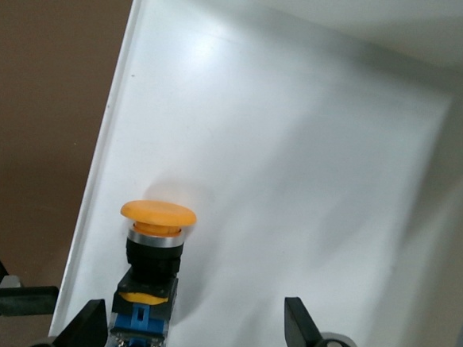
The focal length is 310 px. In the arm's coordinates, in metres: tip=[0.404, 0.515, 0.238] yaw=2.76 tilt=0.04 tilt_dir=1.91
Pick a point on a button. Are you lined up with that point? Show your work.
Button: at (150, 270)
Going straight down, the gripper lands at: (198, 243)
Offset right in the picture ≈ -0.038 m
Offset up in the picture ≈ -0.014 m
Picture right, in the arm's axes = (cos(yaw), sin(yaw)) = (cos(2.76), sin(2.76)) = (-0.928, 0.372)
Picture up, in the arm's axes = (-sin(yaw), cos(yaw)) = (-0.372, -0.928)
Move = offset right × picture right + offset up × picture up = -0.038 × (-0.928, 0.372) + (-0.014) × (-0.372, -0.928) = (0.040, -0.001) m
New position = tip + move = (0.404, 0.515) + (0.040, -0.001) = (0.444, 0.514) m
Length of the move = √(0.040² + (-0.001)²) = 0.040 m
Lined up (within 0.02 m)? 0.040 ≥ 0.02, so no
